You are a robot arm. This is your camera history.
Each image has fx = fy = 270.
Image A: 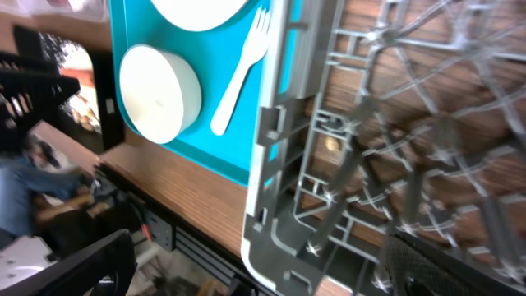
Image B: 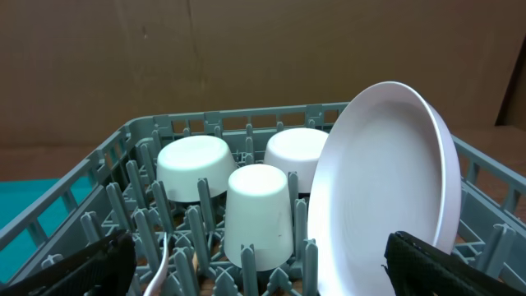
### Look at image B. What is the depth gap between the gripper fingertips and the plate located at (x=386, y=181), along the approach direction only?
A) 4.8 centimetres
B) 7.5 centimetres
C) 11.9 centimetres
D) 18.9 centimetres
C)

